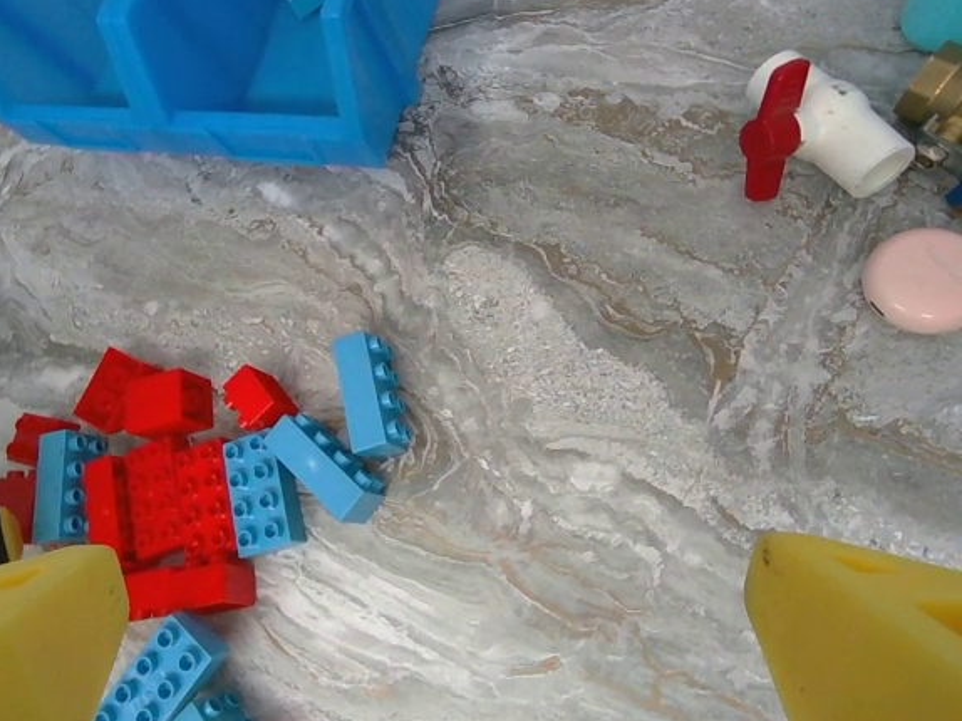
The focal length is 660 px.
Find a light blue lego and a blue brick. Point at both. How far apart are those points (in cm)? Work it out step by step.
Light blue lego: at (315, 456), depth: about 33.7 cm
Blue brick: at (267, 513), depth: about 34.8 cm
Difference in the image plane: about 4.3 cm
Depth difference = 34.8 - 33.7 = 1.1 cm
Straight-line distance = sqrt(difference in the image plane^2 + depth difference^2) = sqrt(4.3^2 + 1.1^2) = 4.4 cm
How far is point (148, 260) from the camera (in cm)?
45.8
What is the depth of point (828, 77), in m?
0.317
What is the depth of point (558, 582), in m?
0.313
